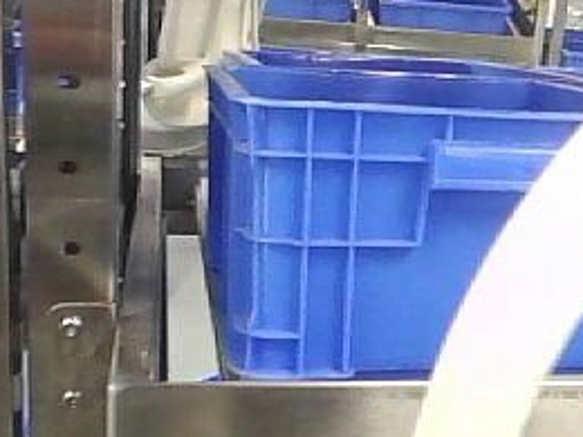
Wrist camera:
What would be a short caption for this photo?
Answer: Blue crate on a metal rack
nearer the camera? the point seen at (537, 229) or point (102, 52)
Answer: the point seen at (537, 229)
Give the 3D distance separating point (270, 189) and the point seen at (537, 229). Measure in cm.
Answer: 54.5 centimetres
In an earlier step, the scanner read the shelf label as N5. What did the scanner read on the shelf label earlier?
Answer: N5
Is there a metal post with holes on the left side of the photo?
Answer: Yes, there is.
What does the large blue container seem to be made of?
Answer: It seems to be made of hard plastic.
